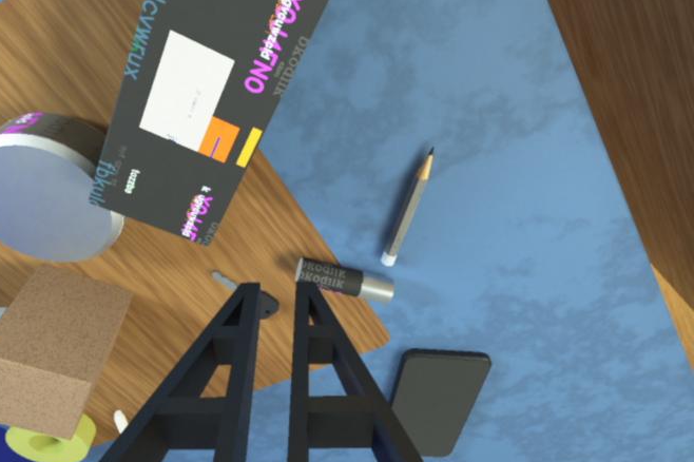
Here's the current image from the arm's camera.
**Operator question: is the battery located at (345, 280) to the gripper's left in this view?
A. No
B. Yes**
A. No

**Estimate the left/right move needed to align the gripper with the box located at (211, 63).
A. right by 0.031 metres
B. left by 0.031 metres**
B. left by 0.031 metres

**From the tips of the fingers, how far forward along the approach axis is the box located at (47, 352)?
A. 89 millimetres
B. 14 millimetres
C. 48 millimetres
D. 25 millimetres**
A. 89 millimetres

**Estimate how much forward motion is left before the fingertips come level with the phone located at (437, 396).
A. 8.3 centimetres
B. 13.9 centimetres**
B. 13.9 centimetres

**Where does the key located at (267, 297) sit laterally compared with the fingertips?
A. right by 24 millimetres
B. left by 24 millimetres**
B. left by 24 millimetres

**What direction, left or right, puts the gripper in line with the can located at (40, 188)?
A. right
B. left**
B. left

